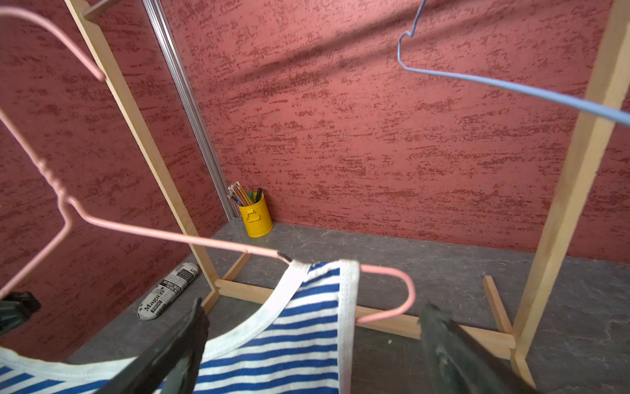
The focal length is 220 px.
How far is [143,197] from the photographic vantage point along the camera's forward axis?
0.662 meters

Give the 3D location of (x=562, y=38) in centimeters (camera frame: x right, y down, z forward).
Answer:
(39.0, -22.2, 34.0)

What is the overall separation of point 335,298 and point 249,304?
0.445m

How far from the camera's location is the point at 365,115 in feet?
1.712

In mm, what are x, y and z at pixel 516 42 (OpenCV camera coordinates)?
(340, -231, 363)

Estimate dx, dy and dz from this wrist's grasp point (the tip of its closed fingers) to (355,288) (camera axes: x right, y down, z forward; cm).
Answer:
(2.9, 0.9, 5.3)

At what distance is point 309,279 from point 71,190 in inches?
27.25

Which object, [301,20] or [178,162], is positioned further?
[178,162]

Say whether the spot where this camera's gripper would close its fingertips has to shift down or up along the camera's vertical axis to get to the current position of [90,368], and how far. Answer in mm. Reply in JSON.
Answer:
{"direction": "down", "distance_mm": 82}

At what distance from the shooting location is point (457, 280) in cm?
46.7

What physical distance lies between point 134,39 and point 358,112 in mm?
664

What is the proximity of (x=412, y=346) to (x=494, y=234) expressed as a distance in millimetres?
325

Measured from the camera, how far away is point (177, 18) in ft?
2.116

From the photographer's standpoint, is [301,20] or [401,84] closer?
[401,84]

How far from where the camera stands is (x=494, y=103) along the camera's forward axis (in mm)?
409

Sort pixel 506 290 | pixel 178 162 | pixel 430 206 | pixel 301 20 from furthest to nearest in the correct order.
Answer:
pixel 178 162 > pixel 430 206 > pixel 301 20 > pixel 506 290

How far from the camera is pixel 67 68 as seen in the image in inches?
20.29

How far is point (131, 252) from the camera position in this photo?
641mm

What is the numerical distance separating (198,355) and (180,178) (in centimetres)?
78.6

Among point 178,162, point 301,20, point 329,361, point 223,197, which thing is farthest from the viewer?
point 223,197

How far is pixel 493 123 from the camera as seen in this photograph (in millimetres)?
422

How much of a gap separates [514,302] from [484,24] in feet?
1.513

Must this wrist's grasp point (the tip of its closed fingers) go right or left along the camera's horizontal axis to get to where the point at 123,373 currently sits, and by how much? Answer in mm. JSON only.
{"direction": "left", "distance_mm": 51}

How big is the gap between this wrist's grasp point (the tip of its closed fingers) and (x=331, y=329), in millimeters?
68

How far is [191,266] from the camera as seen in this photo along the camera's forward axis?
25.33 inches

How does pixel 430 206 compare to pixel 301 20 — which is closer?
pixel 301 20

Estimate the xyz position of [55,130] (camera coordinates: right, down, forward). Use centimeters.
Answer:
(-58.5, -13.4, 50.4)
